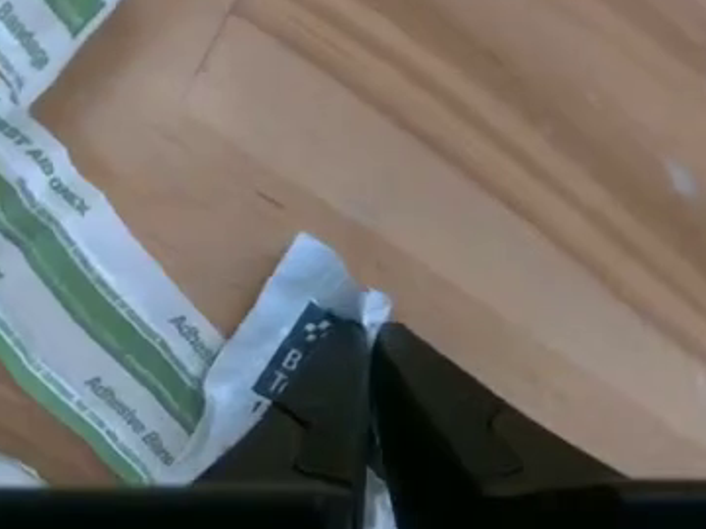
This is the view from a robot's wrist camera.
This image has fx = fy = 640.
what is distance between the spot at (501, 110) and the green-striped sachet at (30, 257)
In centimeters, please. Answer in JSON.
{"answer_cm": 8.2}
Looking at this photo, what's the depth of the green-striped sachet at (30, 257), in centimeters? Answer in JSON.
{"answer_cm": 10.7}
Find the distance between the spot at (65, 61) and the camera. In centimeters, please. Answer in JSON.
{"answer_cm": 9.6}
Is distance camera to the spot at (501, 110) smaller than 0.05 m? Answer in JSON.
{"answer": false}
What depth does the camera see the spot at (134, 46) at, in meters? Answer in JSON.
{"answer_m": 0.096}
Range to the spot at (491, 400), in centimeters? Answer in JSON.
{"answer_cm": 7.7}
